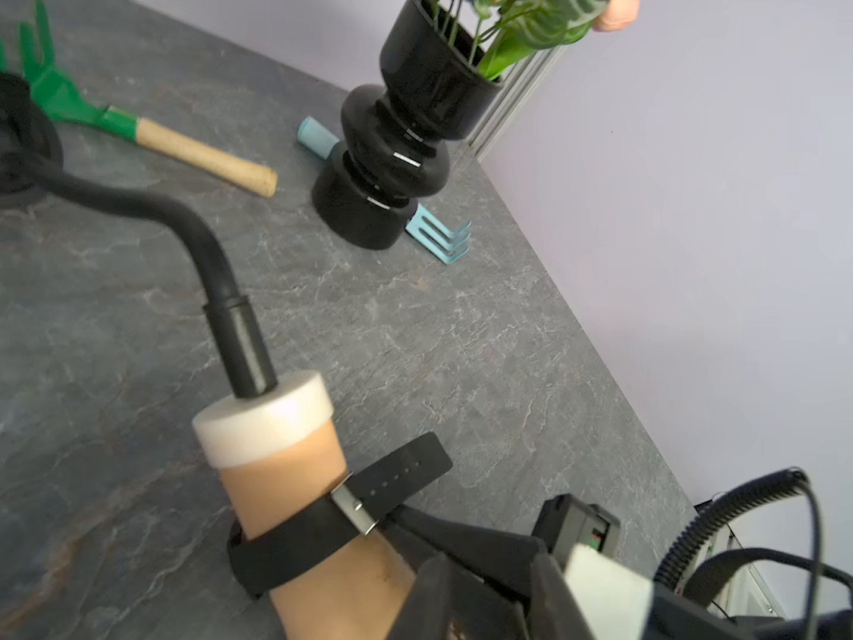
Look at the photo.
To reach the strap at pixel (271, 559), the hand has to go left.
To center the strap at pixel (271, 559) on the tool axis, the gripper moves 8.0 cm left and 4.7 cm down.
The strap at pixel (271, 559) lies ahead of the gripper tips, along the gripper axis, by 4.1 cm.
